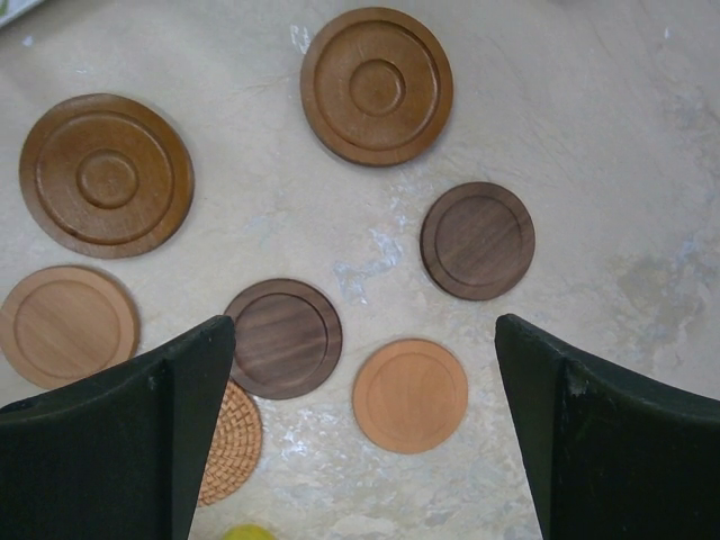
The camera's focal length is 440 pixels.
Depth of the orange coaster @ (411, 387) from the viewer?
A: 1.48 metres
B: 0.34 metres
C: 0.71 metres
B: 0.34 metres
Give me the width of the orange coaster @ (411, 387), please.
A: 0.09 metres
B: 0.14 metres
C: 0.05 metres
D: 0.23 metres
A: 0.09 metres
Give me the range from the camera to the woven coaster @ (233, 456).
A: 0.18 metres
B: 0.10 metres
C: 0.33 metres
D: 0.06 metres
C: 0.33 metres
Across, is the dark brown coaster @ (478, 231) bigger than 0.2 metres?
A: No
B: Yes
A: No
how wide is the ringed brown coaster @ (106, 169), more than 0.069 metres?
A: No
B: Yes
B: Yes
